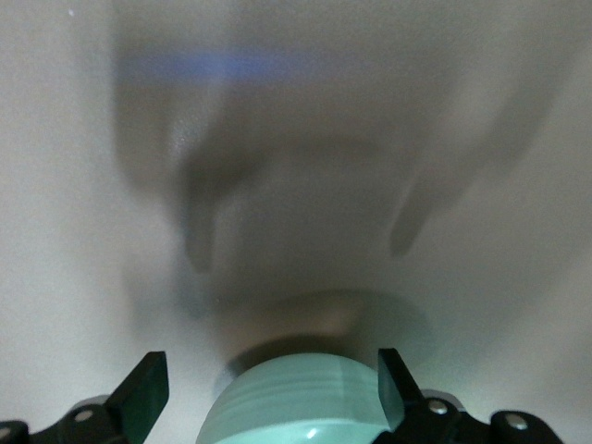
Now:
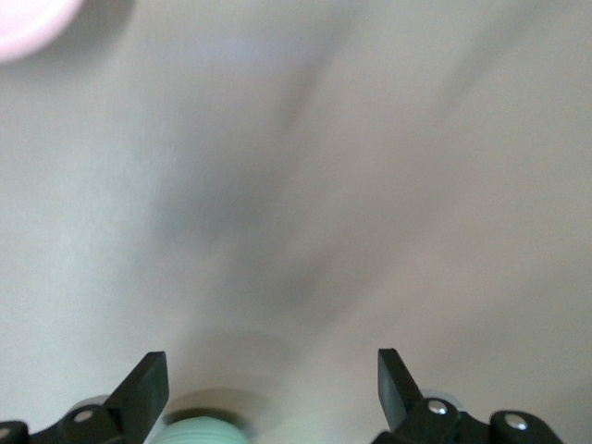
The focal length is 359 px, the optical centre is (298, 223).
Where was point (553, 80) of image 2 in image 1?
out of view
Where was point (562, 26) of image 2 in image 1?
out of view
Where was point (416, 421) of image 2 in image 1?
on the gripper
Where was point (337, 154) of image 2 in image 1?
out of view
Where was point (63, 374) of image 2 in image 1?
[9, 313]
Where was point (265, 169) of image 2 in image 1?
out of view
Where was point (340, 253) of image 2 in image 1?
out of view
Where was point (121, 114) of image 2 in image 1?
out of view
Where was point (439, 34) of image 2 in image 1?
out of view
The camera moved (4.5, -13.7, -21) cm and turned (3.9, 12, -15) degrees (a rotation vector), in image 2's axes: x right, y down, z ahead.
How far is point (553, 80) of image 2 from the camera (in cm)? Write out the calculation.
Same point in image 1: out of view, so can't triangulate
Depth ≈ 23.0 cm
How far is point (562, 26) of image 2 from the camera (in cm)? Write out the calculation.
Same point in image 1: out of view, so can't triangulate
Depth ≈ 21.2 cm
